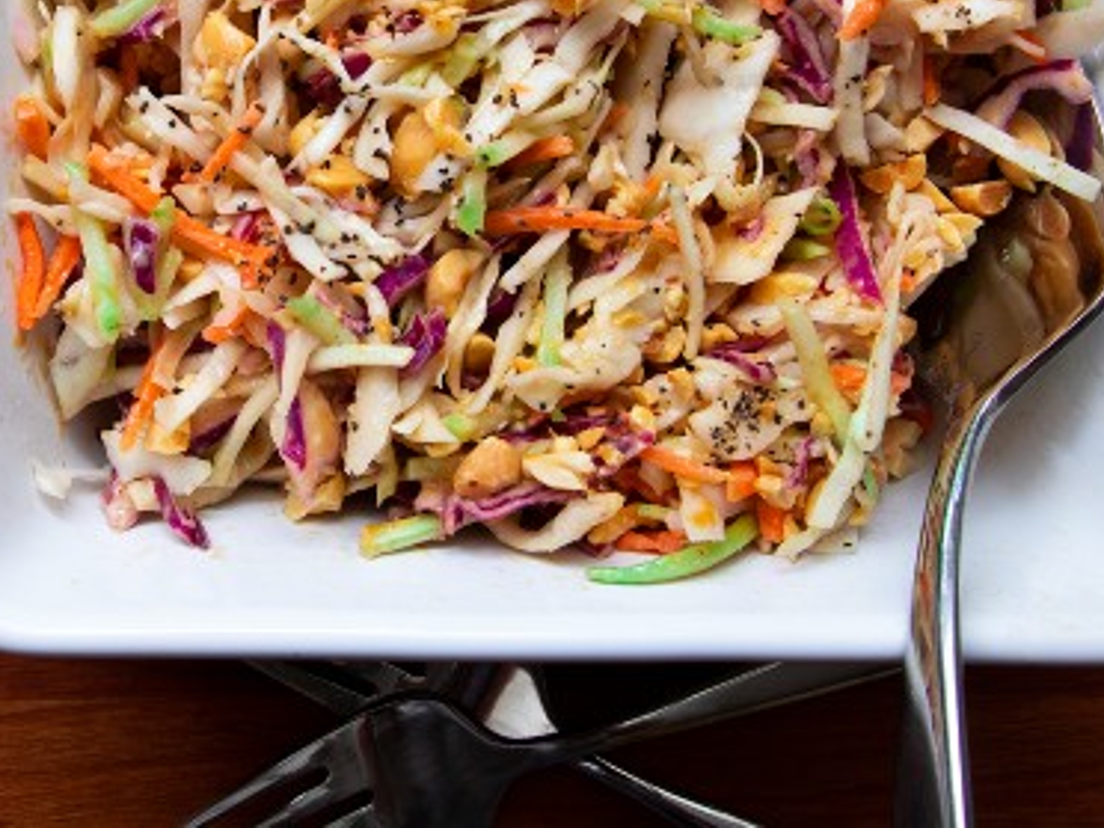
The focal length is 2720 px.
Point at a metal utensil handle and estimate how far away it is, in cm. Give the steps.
Position in the image: (737, 698)
Edges: (580, 743), (894, 663)
Span in pixels = √((894 - 580)² + (743 - 663)²) = 324 px
Actual span ≈ 6.8 cm
Distance from the camera = focal length × actual span / span in pixels = 2720 × 6.8 / 324 = 57.1 cm
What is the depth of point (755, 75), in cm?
51.7
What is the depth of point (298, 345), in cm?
51.9
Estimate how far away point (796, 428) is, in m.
0.524
